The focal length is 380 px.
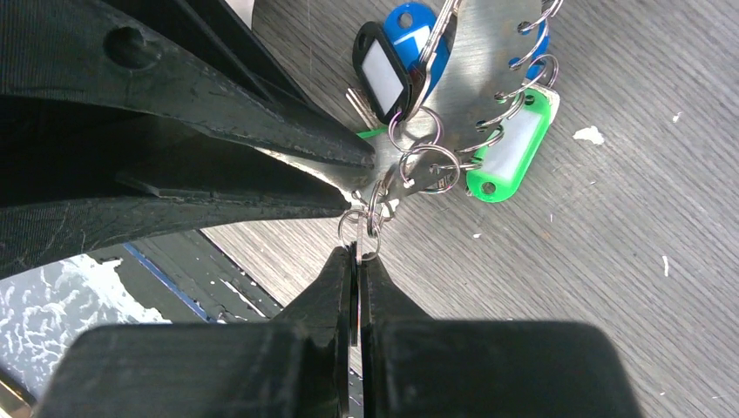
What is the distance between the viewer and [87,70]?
6.8 cm

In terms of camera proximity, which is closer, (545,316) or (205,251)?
(545,316)

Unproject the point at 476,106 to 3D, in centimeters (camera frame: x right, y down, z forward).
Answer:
(4.6, -4.4, 15.6)

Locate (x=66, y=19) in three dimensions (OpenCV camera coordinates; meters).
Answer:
(-0.049, -0.032, 0.062)

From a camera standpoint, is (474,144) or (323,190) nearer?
(323,190)

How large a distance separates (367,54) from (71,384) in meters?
0.147

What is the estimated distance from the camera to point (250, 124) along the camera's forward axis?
0.318 ft

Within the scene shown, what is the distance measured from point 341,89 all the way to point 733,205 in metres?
0.161

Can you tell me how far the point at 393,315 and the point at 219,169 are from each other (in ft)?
0.231

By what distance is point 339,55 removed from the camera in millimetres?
167

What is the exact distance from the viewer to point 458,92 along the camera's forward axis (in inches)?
6.14

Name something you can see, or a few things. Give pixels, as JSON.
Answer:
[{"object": "small silver key", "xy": [359, 229]}]

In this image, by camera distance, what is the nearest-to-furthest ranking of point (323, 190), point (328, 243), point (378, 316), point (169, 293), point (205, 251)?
point (378, 316), point (323, 190), point (328, 243), point (205, 251), point (169, 293)

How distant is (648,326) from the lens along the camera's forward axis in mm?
167

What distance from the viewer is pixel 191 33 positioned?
10.2 centimetres

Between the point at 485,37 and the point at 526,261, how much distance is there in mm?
100

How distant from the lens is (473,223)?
177 mm

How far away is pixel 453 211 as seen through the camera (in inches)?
7.02
